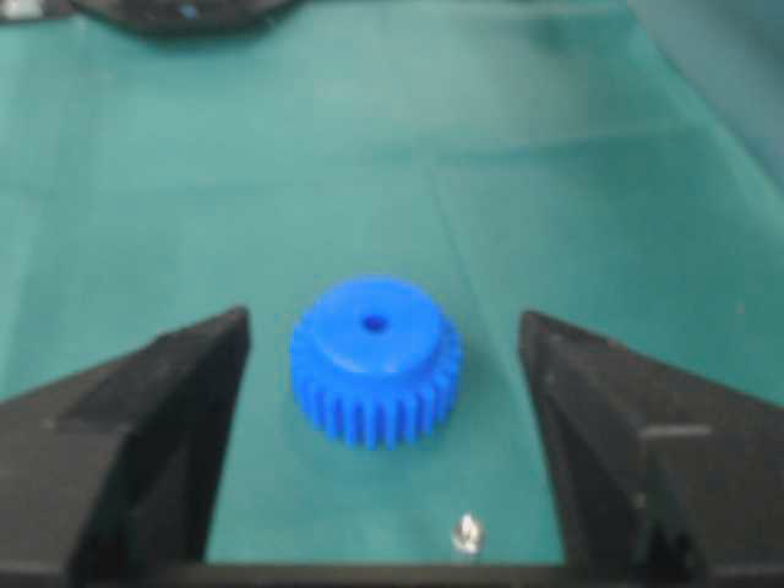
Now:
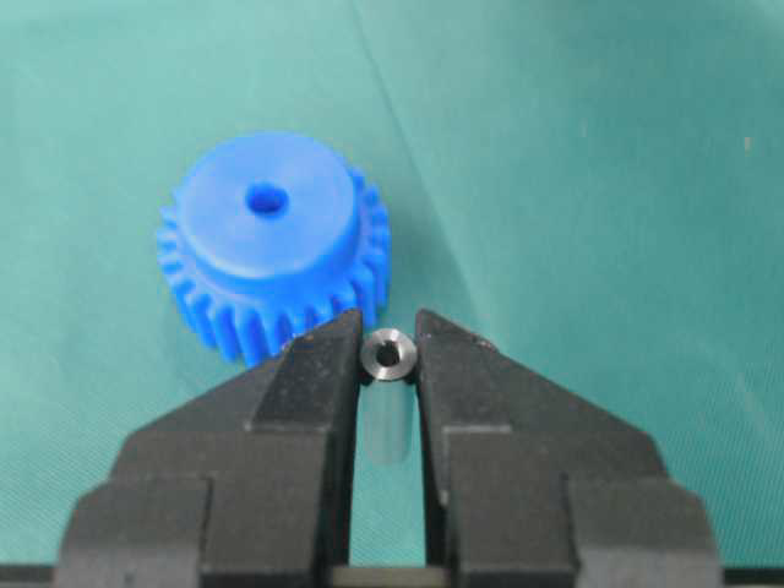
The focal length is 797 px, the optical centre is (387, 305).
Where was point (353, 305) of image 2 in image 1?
[432, 404]
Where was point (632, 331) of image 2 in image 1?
hidden
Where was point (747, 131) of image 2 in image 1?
[741, 306]
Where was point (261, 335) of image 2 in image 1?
[362, 419]
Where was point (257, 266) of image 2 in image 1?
[367, 365]
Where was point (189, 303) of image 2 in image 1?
[310, 392]
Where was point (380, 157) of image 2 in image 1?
[453, 303]
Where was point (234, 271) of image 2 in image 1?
[349, 367]
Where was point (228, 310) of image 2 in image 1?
[339, 398]
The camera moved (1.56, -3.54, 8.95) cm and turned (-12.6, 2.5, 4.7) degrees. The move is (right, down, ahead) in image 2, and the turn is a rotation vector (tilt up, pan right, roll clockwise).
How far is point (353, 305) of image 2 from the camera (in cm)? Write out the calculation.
Same point in image 1: (432, 404)
Lens distortion: small
Without the rotation = (432, 404) rotated by (12.6, -2.5, -4.7) degrees = (398, 226)
Disparity in y = 226 - 305 = -79 px
Pixels from centre = 226 - 305 = -79 px
Depth = (focal length * move down - pixels from centre * move ahead) / disparity = (797 * (-3.54) - (-79) * 8.95) / (-79) = (-2821.38 - (-707.05)) / (-79) = -2114.33 / (-79) = 26.8 cm
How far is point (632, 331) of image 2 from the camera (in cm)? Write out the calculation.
Same point in image 1: hidden, so can't triangulate
Depth ~ 28.4 cm
